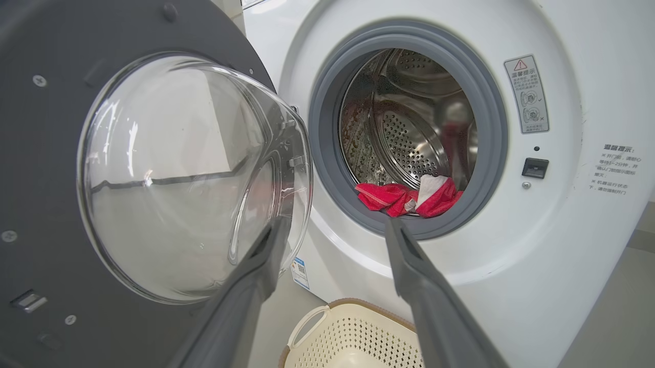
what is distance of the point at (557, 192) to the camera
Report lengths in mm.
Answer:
~272 millimetres
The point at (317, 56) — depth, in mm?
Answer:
~421 millimetres
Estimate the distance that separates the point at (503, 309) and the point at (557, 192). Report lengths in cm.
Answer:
~18.4 centimetres
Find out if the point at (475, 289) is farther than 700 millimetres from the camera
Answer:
no
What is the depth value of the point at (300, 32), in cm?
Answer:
~40.9 centimetres
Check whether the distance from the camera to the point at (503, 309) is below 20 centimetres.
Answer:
no
